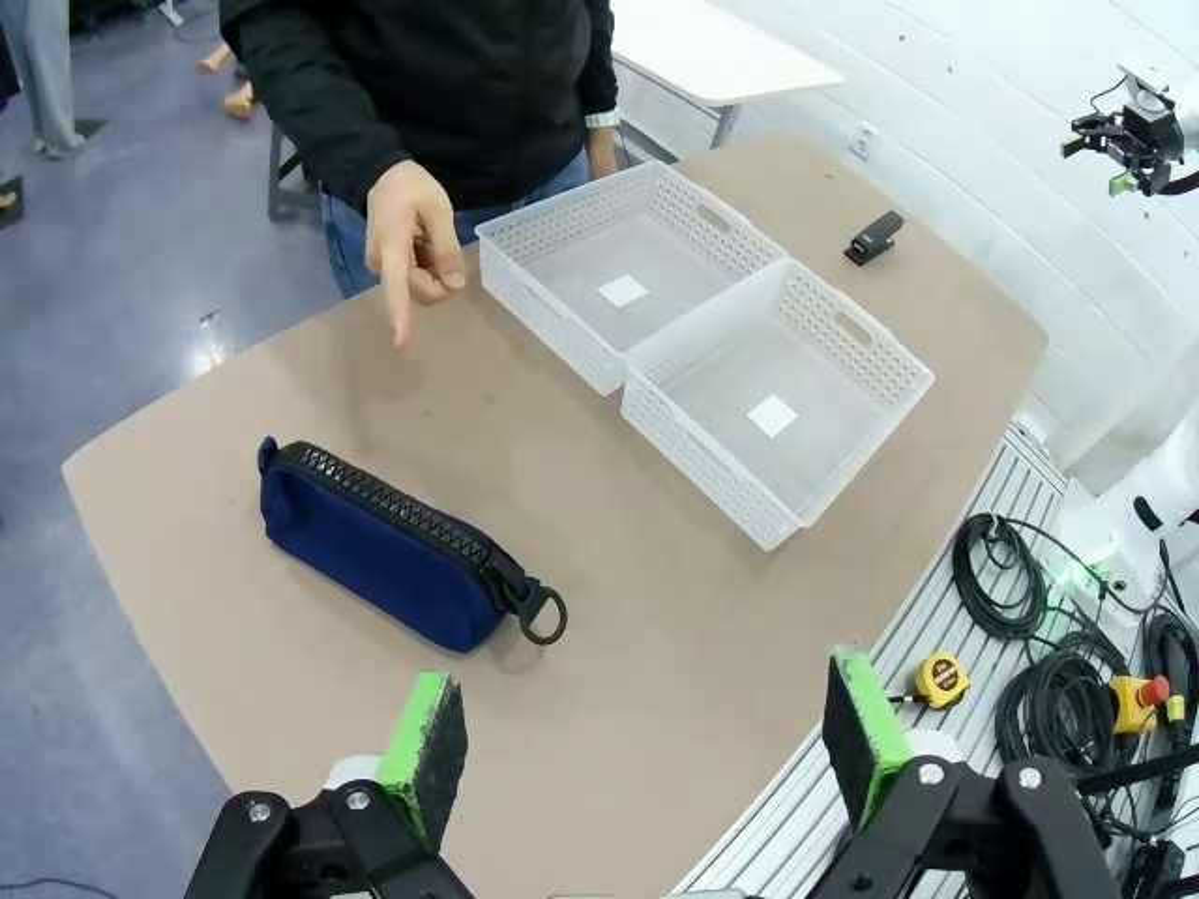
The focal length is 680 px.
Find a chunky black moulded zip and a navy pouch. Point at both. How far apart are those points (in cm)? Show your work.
Chunky black moulded zip: pixel (518, 594), depth: about 45.1 cm
Navy pouch: pixel (398, 572), depth: about 48.1 cm
Gap in the image plane: about 9.3 cm
Depth gap = 48.1 - 45.1 = 3.0 cm
Total distance = sqrt(gap in the image plane^2 + depth gap^2) = sqrt(9.3^2 + 3.0^2) = 9.8 cm
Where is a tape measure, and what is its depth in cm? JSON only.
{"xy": [943, 682], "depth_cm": 66.6}
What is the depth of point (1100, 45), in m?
1.142
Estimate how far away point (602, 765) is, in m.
0.460
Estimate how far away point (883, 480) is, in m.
0.667
